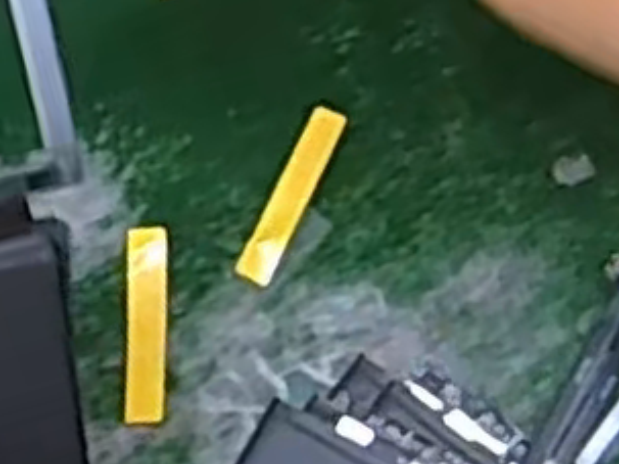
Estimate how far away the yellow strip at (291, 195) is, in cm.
28.3
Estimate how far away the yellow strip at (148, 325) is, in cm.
27.6
